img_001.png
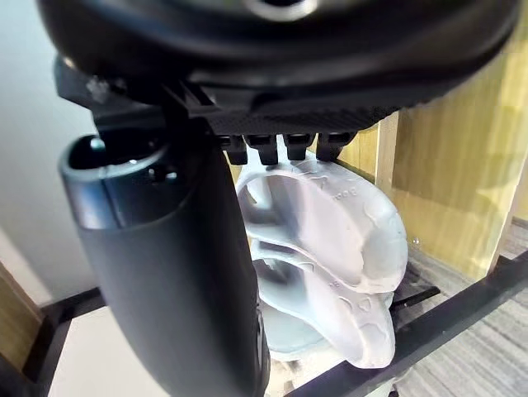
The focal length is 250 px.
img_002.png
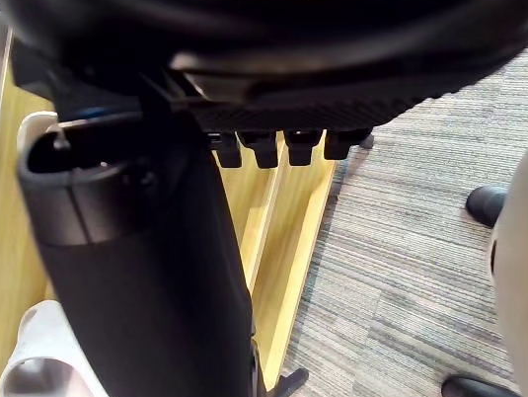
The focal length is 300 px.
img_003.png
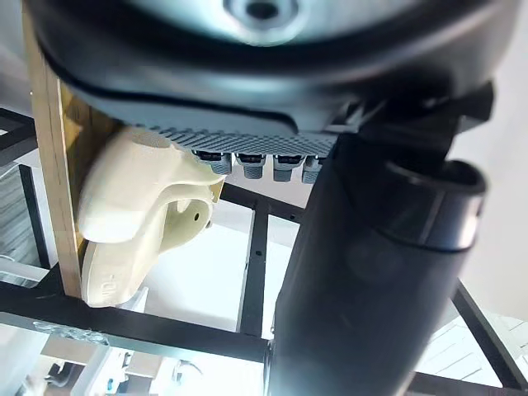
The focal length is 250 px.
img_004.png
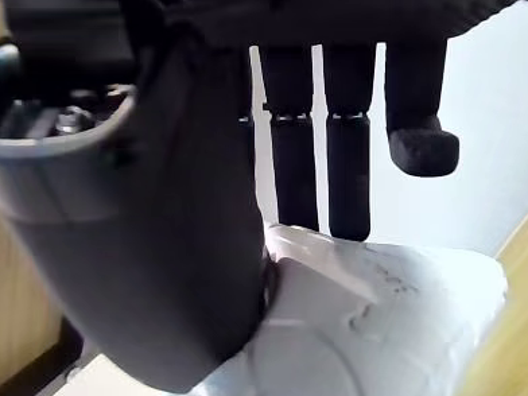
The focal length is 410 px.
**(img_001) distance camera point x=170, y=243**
Point x=170, y=243 sits about 5.2 cm away.

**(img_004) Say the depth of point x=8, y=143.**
Somewhere near 4.8 cm.

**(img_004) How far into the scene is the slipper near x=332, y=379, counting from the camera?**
Somewhere near 8.1 cm.

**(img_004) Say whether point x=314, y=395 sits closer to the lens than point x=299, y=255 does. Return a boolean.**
True

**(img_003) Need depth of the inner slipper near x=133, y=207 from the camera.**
I'd say 15.9 cm.

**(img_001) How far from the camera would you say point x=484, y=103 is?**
It's roughly 22.3 cm from the lens.

